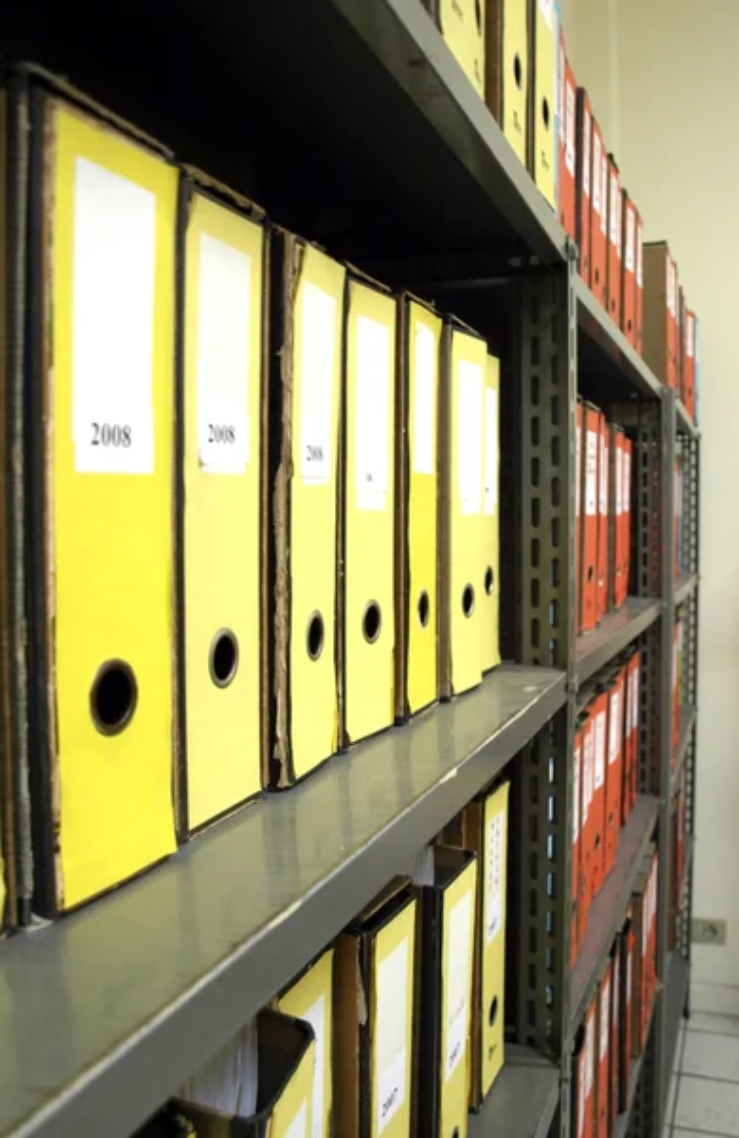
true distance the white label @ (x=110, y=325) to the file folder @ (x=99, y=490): 7.1 centimetres
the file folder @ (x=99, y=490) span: 33.7 centimetres
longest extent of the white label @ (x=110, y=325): 12.9 centimetres
